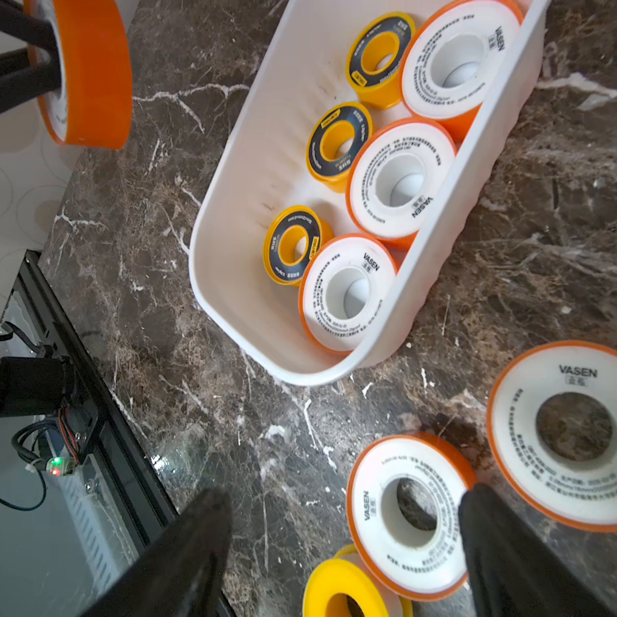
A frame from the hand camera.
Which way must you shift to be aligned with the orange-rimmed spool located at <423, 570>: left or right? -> Right.
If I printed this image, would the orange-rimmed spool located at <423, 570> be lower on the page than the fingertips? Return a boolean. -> True.
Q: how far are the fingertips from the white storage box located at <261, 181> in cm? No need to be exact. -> 22 centimeters.
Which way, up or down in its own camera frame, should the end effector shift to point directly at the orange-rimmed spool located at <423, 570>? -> Down.
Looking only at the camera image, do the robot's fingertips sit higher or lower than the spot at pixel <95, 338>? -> Lower.
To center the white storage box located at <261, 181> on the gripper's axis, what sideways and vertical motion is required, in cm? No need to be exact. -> 6 centimeters to the left; 5 centimeters up.
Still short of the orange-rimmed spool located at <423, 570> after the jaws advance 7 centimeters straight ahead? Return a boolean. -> False
